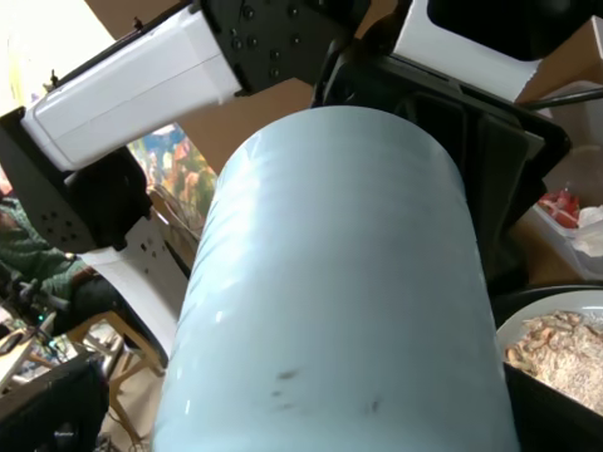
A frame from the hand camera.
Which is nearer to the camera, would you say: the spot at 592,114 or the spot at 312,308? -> spot at 312,308
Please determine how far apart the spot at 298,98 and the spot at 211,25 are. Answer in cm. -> 49
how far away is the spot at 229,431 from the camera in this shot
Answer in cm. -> 6
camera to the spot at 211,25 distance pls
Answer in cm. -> 22
